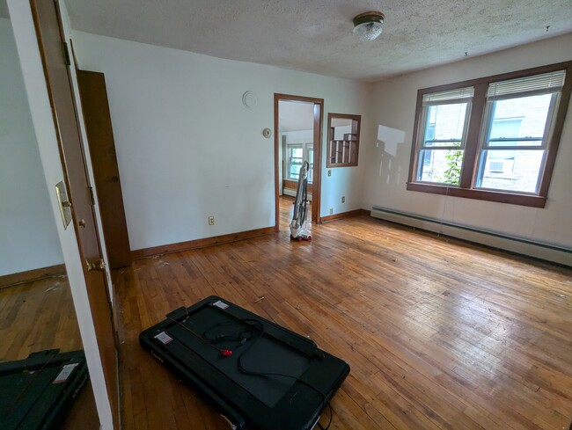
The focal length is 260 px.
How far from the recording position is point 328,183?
4840 mm

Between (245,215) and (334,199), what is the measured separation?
1936 millimetres

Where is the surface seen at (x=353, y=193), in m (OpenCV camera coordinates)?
(1.39, -0.45, 5.30)

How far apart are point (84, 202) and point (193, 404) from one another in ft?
4.01

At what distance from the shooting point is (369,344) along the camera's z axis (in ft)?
6.05

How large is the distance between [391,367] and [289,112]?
18.8 feet

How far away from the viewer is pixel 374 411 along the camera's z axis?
4.52ft

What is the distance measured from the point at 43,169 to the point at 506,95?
457cm

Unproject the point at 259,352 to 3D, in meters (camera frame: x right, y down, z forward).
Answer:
(-0.17, 0.85, 1.60)

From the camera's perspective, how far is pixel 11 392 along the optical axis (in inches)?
28.0

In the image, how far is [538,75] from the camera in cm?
304

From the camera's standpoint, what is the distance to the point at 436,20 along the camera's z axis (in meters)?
2.44

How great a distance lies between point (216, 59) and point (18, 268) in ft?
10.9

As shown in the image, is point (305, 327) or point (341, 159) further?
point (341, 159)

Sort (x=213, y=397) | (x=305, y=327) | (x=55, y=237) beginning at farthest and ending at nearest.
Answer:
(x=305, y=327) → (x=213, y=397) → (x=55, y=237)

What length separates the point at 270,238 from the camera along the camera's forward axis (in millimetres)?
4027

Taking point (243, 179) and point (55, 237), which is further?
point (243, 179)

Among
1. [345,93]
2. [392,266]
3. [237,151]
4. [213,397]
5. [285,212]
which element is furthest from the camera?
[285,212]

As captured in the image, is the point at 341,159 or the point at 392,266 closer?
the point at 392,266

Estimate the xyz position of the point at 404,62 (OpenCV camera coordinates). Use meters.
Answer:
(1.69, -2.18, 3.68)

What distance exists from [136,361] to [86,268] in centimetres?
110

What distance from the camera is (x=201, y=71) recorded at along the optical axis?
10.6ft

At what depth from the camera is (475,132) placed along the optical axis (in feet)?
11.8
